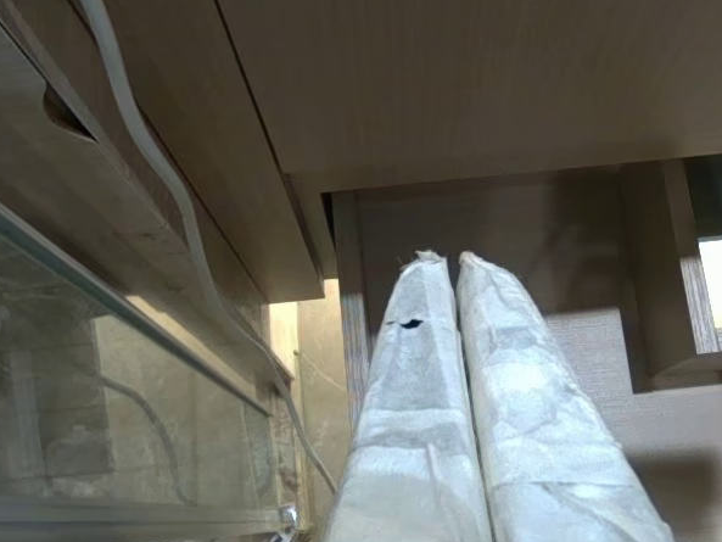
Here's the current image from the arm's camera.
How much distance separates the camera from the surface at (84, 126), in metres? 0.308 metres.
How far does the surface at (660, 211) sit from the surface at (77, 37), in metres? 0.423 metres.
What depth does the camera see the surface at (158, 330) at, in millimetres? 459 millimetres.
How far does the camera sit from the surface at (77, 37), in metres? 0.285 metres.
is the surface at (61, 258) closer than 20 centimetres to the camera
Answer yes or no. No.
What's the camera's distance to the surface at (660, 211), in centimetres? 56.5 centimetres.
